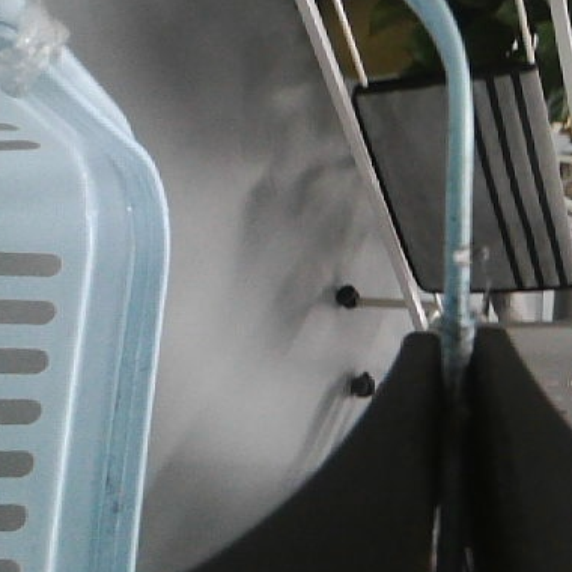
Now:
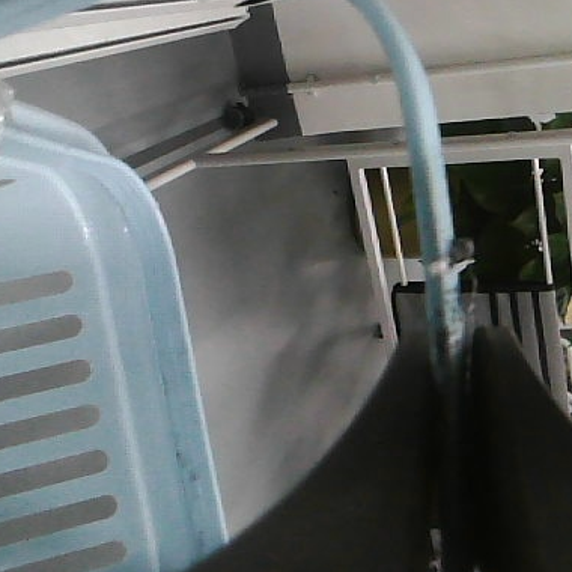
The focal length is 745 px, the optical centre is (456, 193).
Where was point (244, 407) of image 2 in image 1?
[218, 245]
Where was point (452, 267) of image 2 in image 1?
moved
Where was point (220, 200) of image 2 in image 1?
[148, 15]
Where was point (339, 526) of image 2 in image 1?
on the gripper
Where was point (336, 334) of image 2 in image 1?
[319, 167]
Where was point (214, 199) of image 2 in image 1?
[140, 13]
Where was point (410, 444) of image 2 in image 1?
on the gripper
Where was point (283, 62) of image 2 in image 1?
out of view
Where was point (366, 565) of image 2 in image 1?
on the gripper
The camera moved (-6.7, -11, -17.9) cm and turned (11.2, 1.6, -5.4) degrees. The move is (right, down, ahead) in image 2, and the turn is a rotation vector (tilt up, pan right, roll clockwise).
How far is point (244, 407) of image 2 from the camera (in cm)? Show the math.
Match in image 1: (218, 245)
Lens distortion: small
With the camera's turn undone = (218, 245) rotated by (-11.2, -1.6, 5.4) degrees = (176, 371)
Shift in x = 176 - 244 = -68 px
Pixels from centre = 176 - 456 = -280 px
Depth = (focal length × move right - pixels from centre × move ahead) / shift = (745 × (-6.7) - (-280) × (-17.9)) / (-68) = (-4991.5 - 5012) / (-68) = -10003.5 / (-68) = 147.1 cm
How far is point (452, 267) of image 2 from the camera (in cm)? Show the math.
Match in image 1: it moved, so can't triangulate
Depth ≈ 10.2 cm
